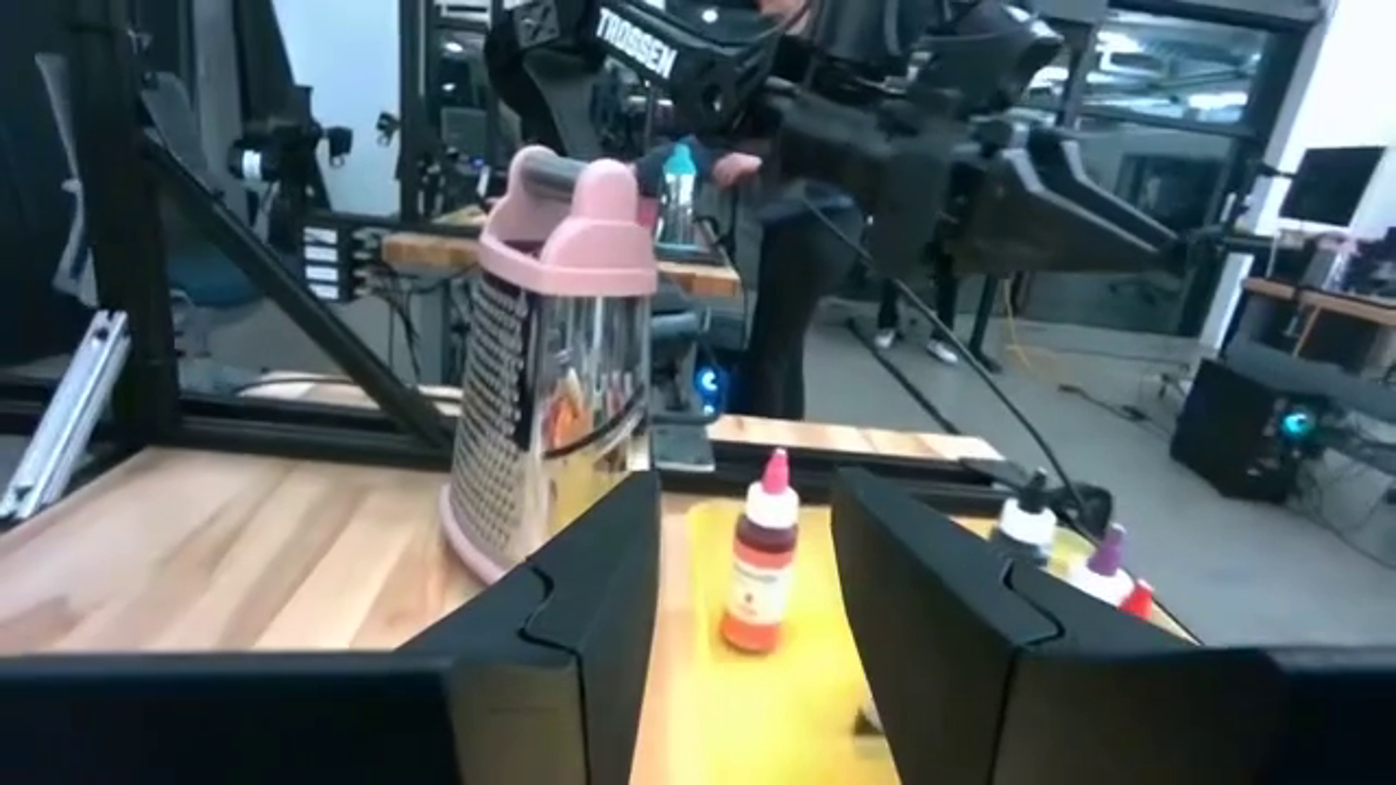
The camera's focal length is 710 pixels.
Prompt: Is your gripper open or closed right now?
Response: Open

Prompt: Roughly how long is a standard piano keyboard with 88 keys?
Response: About 1.2 metres

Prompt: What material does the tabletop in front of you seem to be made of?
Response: Light-coloured wood

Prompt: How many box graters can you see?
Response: One

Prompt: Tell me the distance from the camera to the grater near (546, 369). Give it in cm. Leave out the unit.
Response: 39.2

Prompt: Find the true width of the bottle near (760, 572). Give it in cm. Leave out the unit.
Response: 3.5

